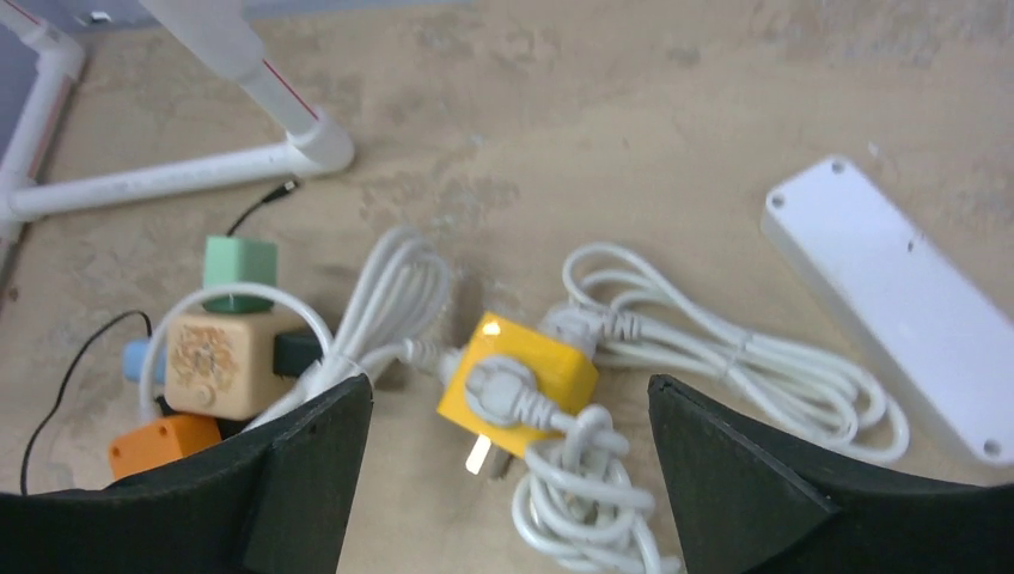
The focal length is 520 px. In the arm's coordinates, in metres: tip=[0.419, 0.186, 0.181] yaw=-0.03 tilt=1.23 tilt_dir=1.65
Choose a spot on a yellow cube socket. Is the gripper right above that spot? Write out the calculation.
Yellow cube socket: pixel (564, 371)
Where the gripper would land: (563, 424)
Error right in the picture ~ -0.004 m
Error up in the picture ~ 0.030 m
Picture right, in the arm's axes = (cos(yaw), sin(yaw)) = (cos(-0.03), sin(-0.03)) = (1.000, -0.030)
Picture up, in the arm's axes = (-sin(yaw), cos(yaw)) = (0.030, 1.000)
Move = error right * picture right + error up * picture up = -0.004 * (1.000, -0.030) + 0.030 * (0.030, 1.000) = (-0.003, 0.030) m
New position = tip + move = (0.419, 0.186) + (-0.003, 0.030) = (0.416, 0.216) m
Length of the move = sqrt((-0.003)**2 + 0.030**2) = 0.030 m
Lined up (within 0.02 m)? 0.030 >= 0.02, so no
